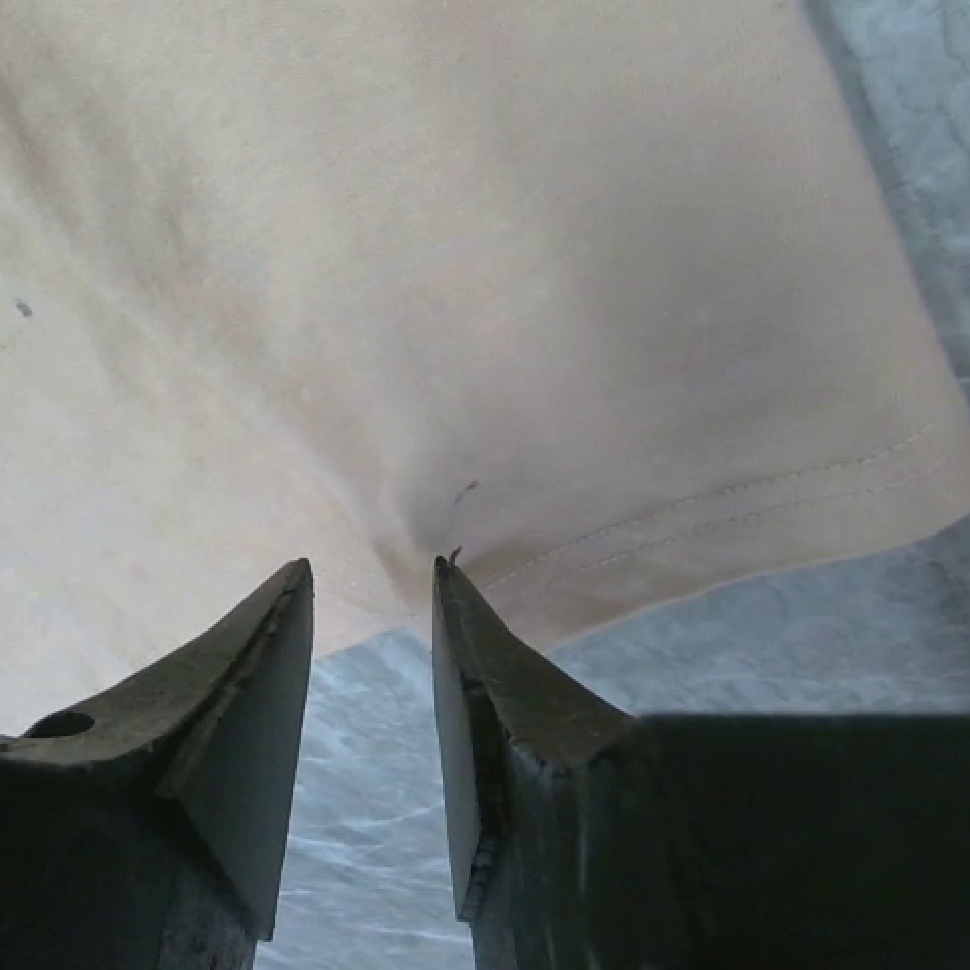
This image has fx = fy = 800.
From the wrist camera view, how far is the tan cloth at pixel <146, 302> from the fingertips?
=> Around 72 millimetres to the tan cloth at pixel <146, 302>.
